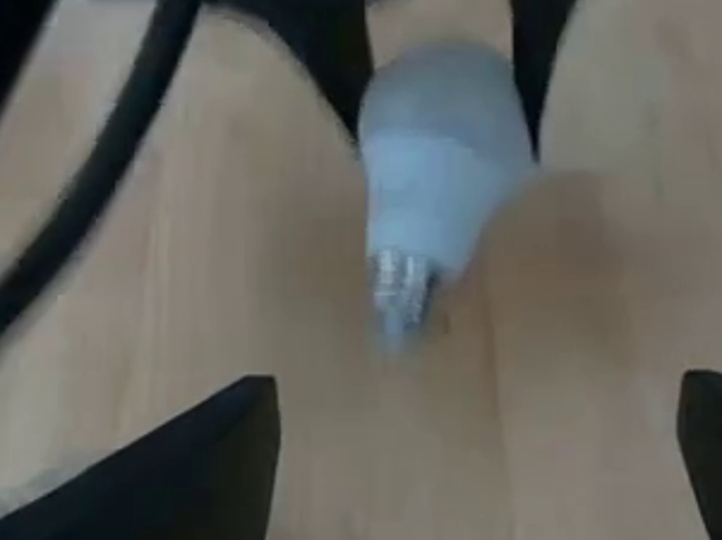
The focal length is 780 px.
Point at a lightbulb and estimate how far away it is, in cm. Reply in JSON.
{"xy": [447, 159], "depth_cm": 22.6}
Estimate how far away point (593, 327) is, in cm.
25.2
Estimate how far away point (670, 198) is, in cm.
27.3
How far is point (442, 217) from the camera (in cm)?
22.6
